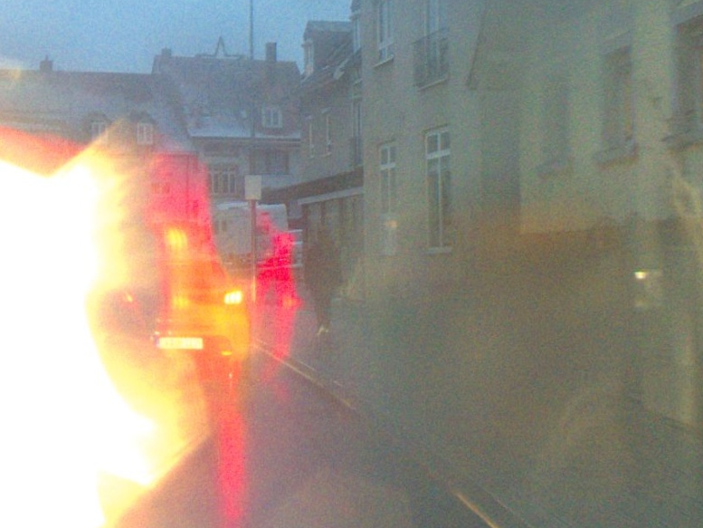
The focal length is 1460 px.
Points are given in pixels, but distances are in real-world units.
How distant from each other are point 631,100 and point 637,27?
1.25 m

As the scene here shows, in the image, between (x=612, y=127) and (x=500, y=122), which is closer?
(x=612, y=127)

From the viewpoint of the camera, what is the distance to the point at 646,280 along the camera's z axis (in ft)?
41.4

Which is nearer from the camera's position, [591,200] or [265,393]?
[265,393]

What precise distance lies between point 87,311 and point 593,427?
242 inches

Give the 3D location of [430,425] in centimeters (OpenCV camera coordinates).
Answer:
(65, 127, 1209)

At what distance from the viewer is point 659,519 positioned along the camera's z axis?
315 inches

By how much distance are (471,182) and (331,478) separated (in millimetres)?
19221

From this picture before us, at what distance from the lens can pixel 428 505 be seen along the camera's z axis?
866 centimetres

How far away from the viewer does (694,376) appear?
39.1 ft

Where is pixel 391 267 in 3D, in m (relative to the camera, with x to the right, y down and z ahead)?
(0.90, 0.09, 33.83)

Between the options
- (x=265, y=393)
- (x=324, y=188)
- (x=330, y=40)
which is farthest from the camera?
(x=330, y=40)

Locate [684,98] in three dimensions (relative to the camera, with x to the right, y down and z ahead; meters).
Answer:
(3.64, -1.73, 16.16)

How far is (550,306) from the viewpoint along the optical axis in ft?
58.2

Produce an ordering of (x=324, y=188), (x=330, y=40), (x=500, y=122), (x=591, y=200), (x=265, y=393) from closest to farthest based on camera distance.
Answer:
(x=265, y=393), (x=591, y=200), (x=500, y=122), (x=324, y=188), (x=330, y=40)

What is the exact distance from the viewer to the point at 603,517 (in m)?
8.16

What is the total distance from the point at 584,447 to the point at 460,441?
1.07 m

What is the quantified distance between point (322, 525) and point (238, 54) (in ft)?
98.8

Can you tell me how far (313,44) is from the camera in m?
56.3

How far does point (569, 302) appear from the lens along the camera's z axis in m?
17.8

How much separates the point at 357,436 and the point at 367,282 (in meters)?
26.0

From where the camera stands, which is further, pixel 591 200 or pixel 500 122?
pixel 500 122

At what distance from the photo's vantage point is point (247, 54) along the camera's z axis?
37465 millimetres
